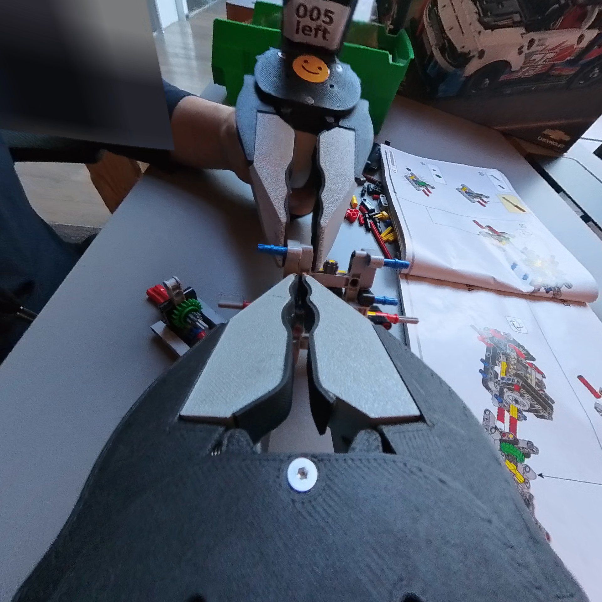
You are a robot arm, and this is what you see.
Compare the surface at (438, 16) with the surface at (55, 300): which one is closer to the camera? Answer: The surface at (55, 300)
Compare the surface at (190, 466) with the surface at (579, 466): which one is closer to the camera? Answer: The surface at (190, 466)
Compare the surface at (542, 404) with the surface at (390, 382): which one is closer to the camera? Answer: The surface at (390, 382)
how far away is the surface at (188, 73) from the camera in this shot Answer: Around 2.454 meters
